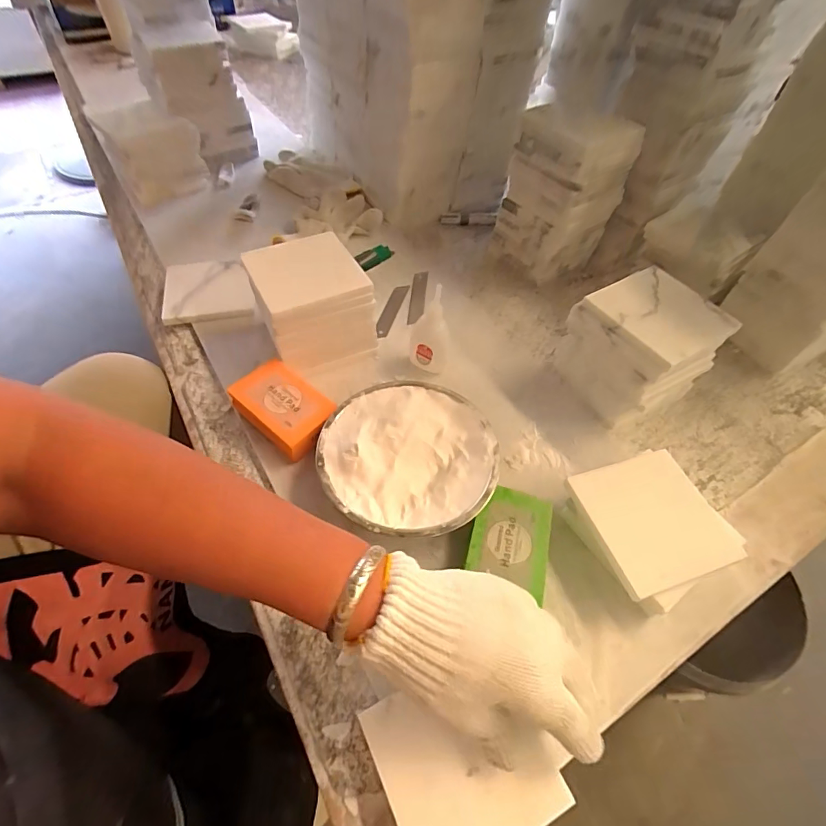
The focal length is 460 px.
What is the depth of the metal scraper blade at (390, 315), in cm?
55.7
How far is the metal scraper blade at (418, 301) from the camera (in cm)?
57.3
